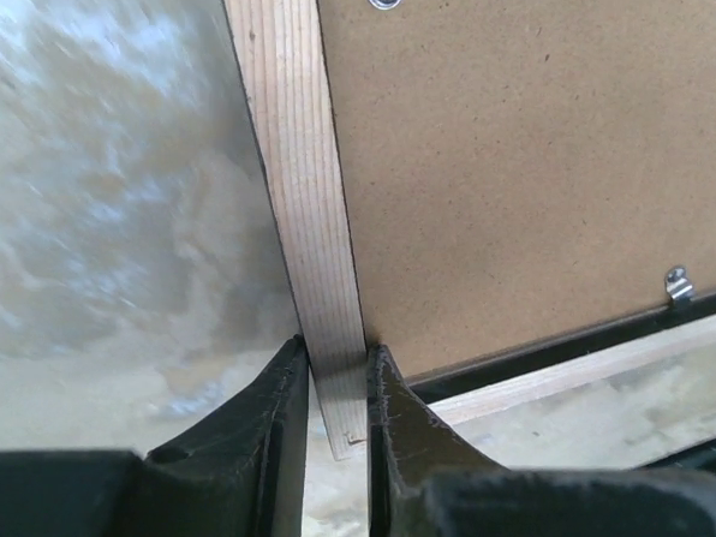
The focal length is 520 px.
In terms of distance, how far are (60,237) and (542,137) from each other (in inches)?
4.78

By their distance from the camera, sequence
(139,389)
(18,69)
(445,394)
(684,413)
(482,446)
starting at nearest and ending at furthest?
(18,69) → (139,389) → (445,394) → (482,446) → (684,413)

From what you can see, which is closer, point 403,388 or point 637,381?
point 403,388

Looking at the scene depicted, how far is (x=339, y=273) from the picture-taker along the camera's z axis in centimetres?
13.3

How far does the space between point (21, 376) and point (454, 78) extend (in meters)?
0.134

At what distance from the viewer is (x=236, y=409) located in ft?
0.309

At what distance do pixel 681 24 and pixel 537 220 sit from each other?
0.060m

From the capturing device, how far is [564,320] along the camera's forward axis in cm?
18.0

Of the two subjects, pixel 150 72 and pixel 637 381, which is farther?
pixel 637 381

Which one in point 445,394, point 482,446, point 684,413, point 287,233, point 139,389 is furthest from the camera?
point 684,413

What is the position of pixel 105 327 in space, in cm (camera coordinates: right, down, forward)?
(-6.6, 1.5, 13.5)

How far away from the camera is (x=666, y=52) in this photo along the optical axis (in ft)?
0.429

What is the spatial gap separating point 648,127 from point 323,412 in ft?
0.394

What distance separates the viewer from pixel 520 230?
15.1 cm

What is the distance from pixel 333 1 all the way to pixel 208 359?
10.0 centimetres

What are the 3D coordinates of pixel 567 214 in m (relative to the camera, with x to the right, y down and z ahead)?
(0.063, -0.016, 0.152)

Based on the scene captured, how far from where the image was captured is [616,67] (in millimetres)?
130

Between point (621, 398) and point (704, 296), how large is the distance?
56 millimetres

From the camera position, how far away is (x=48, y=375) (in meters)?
0.139

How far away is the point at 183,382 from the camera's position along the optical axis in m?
0.152

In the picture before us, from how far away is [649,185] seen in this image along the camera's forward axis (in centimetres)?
15.5

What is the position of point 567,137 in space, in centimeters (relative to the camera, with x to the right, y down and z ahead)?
(5.6, -3.5, 13.7)
